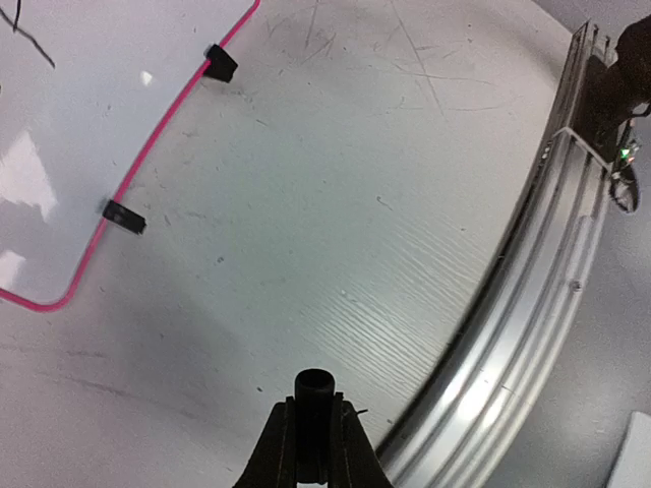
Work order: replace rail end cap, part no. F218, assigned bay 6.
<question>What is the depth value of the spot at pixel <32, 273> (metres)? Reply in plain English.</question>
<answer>Approximately 0.178 m.</answer>
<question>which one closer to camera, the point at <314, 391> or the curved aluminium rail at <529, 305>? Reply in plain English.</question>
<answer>I'd say the point at <314, 391>.</answer>
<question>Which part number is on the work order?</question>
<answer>The part number is F218.</answer>
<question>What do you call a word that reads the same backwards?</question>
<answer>A palindrome</answer>
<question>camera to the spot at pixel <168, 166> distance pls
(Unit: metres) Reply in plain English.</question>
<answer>The depth is 0.265 m.</answer>
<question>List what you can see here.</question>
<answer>A white panel with pink edging, two black clips, a pale worn surface, a silver metal rail, a black gripper and a dark object with a small green light.</answer>
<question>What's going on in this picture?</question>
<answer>A black gripper points at a scuffed pale surface, with a pink-edged white panel on one side and a metal rail on the other.</answer>
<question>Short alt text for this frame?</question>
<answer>Wrist camera view of a scuffed white table</answer>
